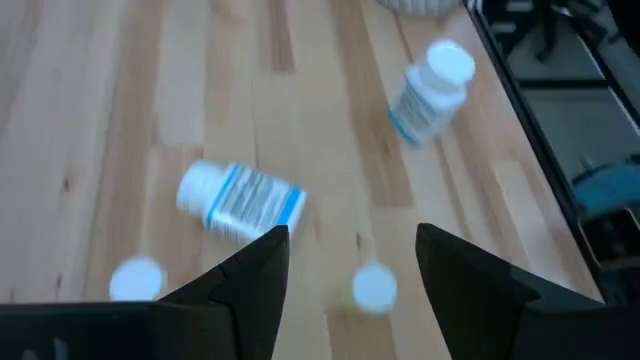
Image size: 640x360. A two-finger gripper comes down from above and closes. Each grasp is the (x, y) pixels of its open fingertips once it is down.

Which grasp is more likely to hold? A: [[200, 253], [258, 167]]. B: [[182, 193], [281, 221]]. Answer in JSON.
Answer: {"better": "A", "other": "finger_hits_object"}

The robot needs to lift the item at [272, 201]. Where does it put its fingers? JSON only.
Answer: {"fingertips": [[223, 267], [268, 169]]}

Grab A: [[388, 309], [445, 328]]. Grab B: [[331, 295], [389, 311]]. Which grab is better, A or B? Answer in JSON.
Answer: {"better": "B", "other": "finger_hits_object"}

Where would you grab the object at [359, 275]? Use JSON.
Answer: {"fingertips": [[345, 262], [380, 331]]}

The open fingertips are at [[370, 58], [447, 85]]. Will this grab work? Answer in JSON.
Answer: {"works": false, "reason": "finger_hits_object"}

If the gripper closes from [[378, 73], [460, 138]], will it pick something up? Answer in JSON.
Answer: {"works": false, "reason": "slips"}

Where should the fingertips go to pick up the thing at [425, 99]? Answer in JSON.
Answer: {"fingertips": [[395, 69], [471, 111]]}

